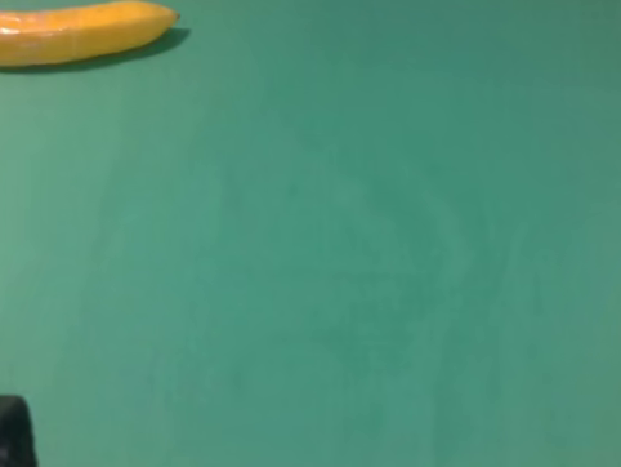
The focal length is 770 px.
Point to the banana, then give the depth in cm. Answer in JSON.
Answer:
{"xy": [44, 29], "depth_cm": 53.9}

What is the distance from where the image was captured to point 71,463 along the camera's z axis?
365mm

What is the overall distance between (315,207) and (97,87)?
7.55 inches

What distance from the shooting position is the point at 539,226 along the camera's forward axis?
459 millimetres

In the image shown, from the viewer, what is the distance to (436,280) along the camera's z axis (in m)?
0.43

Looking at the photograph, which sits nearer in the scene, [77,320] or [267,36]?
[77,320]

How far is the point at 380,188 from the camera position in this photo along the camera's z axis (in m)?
0.48

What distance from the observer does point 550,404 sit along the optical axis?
0.38 metres

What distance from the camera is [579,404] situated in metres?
0.38

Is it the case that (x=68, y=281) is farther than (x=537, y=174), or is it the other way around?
(x=537, y=174)

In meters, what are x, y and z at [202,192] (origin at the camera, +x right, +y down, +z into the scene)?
(-0.067, -0.025, 0.480)

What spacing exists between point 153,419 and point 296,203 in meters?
0.16

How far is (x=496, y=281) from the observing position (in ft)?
1.42

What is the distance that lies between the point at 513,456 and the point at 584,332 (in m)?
0.08

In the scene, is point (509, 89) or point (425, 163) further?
point (509, 89)

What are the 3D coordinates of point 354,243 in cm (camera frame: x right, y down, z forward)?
(2.6, 0.6, 45.2)

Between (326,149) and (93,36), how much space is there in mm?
189

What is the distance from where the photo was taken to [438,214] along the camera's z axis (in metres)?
0.47
